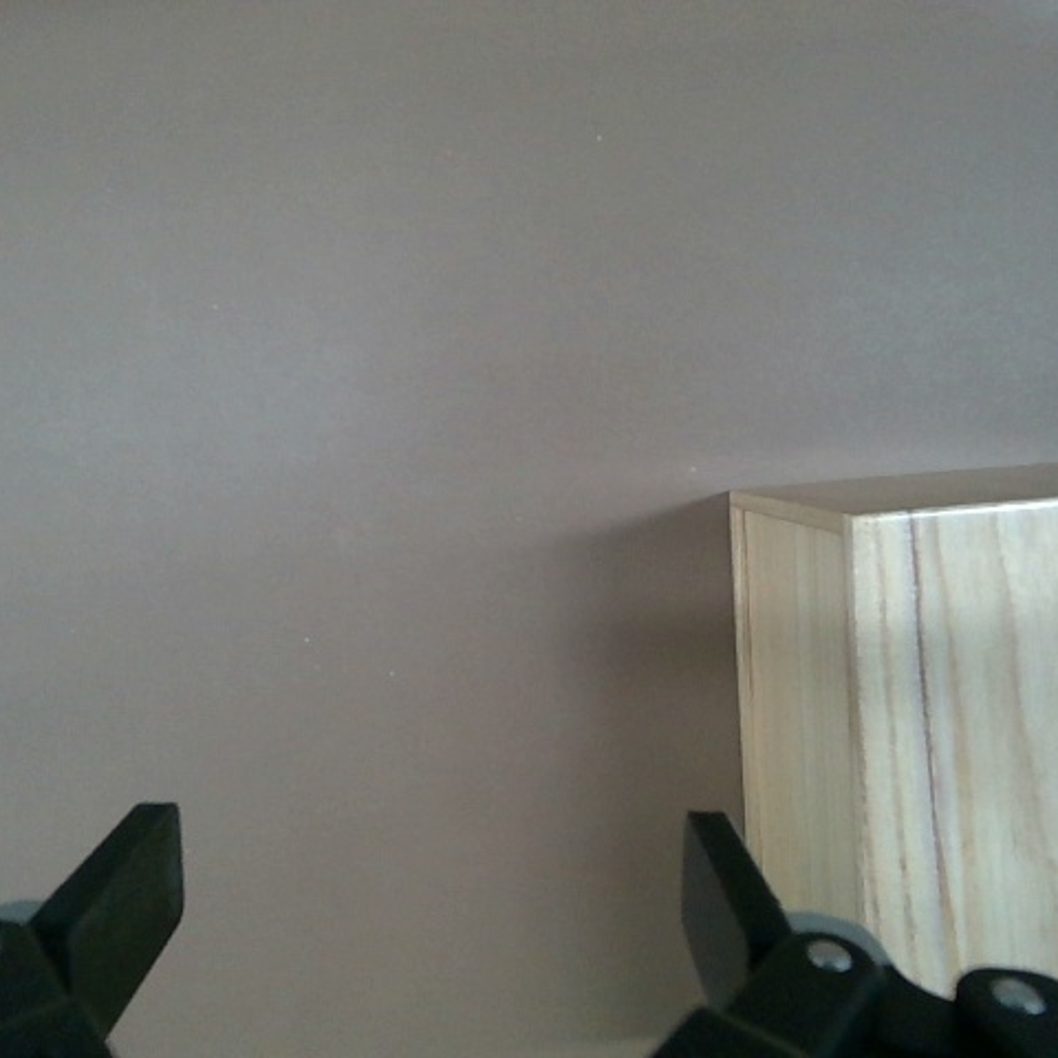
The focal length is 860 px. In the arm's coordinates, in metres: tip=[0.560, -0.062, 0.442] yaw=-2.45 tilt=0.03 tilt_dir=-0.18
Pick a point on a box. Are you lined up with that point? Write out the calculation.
Box: pixel (988, 728)
Spot straight below the gripper: (487, 584)
Gap right in the picture ≈ 0.242 m
Gap up in the picture ≈ -0.046 m
Picture right, in the arm's axes = (cos(yaw), sin(yaw)) = (cos(-2.45), sin(-2.45)) = (-0.770, -0.638)
Picture up, in the arm's axes = (-sin(yaw), cos(yaw)) = (0.638, -0.770)
Move = gap right × picture right + gap up × picture up = 0.242 × (-0.770, -0.638) + (-0.046) × (0.638, -0.770) = (-0.216, -0.119) m
Goal = tip + move = (0.560, -0.062) + (-0.216, -0.119) = (0.344, -0.181) m
Length of the move = √((-0.216)² + (-0.119)²) = 0.247 m
Lined up (within 0.02 m)? 0.247 ≥ 0.02, so no
